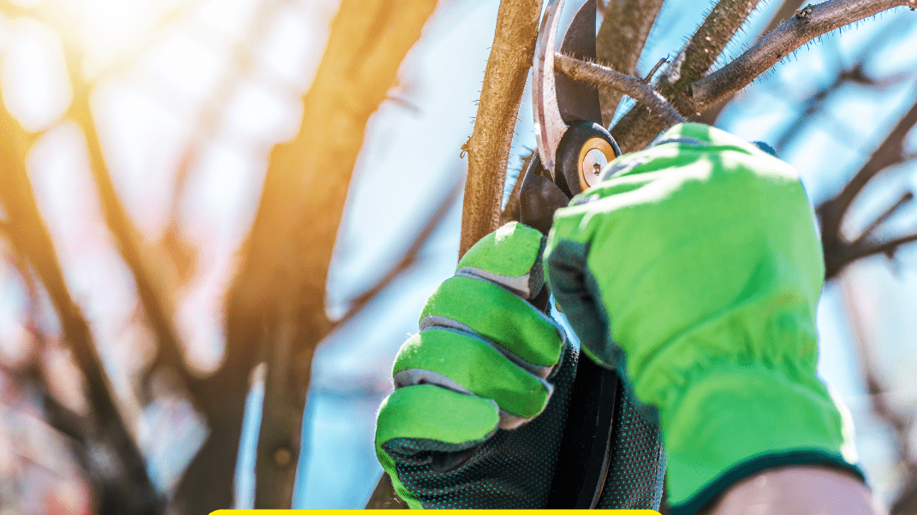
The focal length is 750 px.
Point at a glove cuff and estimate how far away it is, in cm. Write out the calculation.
Location: (748, 431)
Endpoints: (668, 452), (847, 415)
Span in the image = √((847 − 668)² + (452 − 415)²) = 183 px
Actual span ≈ 7.8 cm
Depth = focal length × actual span ÷ span in the image = 750 × 7.8 ÷ 183 = 32.0 cm
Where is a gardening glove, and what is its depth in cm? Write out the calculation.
Location: (705, 305)
Endpoints: (646, 151), (764, 465)
Span in the image = √((764 − 646)² + (465 − 151)²) = 335 px
Actual span ≈ 15.8 cm
Depth = focal length × actual span ÷ span in the image = 750 × 15.8 ÷ 335 = 35.4 cm
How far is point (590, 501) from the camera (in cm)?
49.9
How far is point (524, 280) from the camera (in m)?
0.456
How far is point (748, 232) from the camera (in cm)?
35.2
